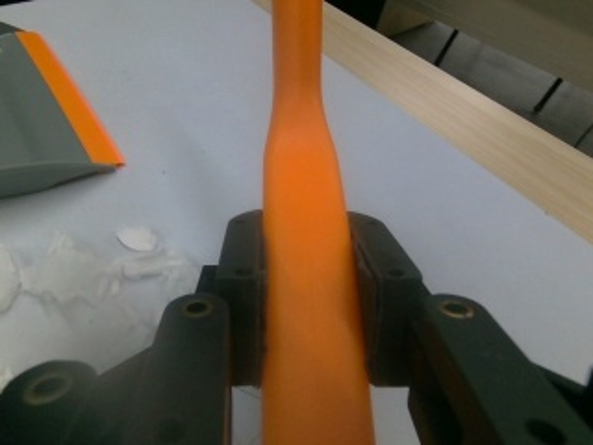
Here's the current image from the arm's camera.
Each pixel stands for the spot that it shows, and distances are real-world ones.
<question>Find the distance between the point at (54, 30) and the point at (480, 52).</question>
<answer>Somewhere around 1.826 m.</answer>
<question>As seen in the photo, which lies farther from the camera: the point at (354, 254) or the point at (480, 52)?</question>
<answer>the point at (480, 52)</answer>
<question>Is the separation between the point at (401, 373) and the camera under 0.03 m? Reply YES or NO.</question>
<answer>NO</answer>
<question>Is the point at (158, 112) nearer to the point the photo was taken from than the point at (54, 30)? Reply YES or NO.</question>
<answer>YES</answer>
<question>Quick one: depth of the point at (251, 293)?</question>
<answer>Close to 0.076 m.</answer>
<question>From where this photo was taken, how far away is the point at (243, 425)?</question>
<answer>Its depth is about 0.136 m.</answer>
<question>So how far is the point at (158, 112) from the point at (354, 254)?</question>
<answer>My estimate is 0.204 m.</answer>
